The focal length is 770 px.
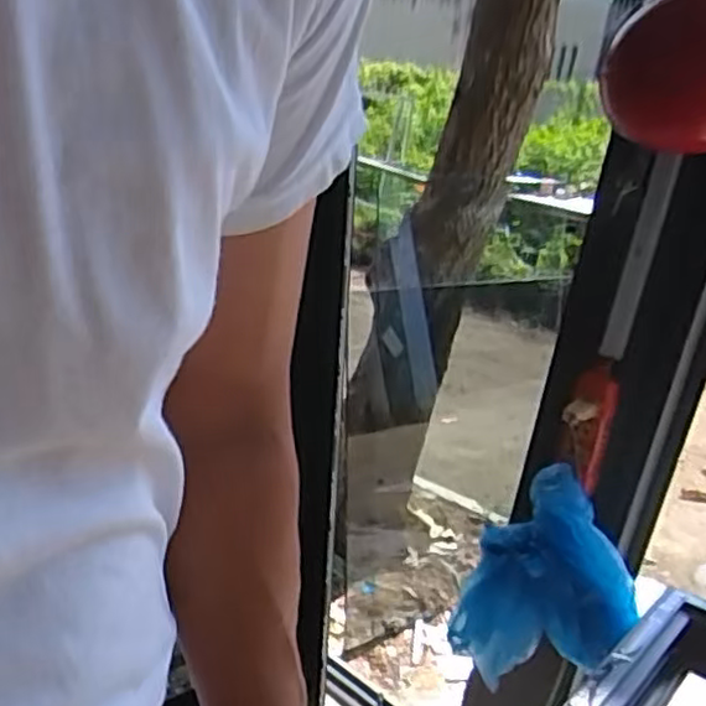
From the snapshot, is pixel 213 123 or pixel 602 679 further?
pixel 602 679

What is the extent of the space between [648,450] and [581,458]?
0.334ft

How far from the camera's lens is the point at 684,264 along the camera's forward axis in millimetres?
1136

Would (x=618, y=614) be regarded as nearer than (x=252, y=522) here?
No

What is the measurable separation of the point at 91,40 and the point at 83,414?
0.341 ft

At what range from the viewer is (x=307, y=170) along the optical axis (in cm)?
30.9

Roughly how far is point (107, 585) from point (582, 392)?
0.97 m

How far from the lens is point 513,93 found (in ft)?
6.96

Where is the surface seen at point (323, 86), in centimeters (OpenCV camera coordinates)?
(-1.2, -9.5, 29.3)

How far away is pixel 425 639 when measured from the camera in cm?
197.5

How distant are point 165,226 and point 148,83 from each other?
3.8cm

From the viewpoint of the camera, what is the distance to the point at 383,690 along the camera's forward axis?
1.77m

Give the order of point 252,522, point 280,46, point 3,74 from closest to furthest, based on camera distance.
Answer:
point 3,74 → point 280,46 → point 252,522

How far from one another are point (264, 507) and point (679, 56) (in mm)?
903

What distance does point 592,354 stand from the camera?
1175 millimetres

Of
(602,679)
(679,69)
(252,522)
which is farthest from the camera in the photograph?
(679,69)

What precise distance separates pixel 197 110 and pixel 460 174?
6.615 ft

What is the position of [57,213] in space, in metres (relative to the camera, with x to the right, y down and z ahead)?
(-0.078, -0.037, 0.200)

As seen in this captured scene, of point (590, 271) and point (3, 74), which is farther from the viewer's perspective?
point (590, 271)

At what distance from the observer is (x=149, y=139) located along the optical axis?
209mm

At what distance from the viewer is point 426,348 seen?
2.18 m

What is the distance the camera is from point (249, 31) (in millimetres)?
233

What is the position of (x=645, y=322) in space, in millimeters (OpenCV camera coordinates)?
(400, -36, 1160)
